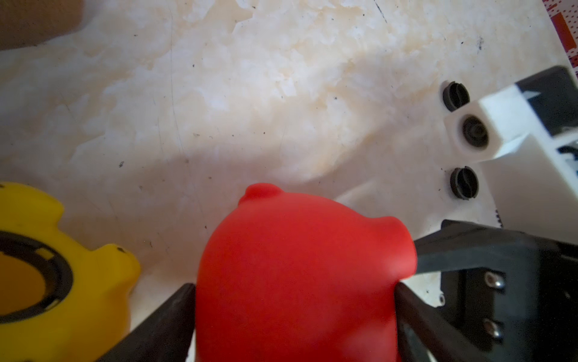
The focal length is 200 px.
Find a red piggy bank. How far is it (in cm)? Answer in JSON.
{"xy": [303, 265], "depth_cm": 7.4}
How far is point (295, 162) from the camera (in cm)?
18.0
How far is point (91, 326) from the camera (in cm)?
8.7
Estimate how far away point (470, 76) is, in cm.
26.4
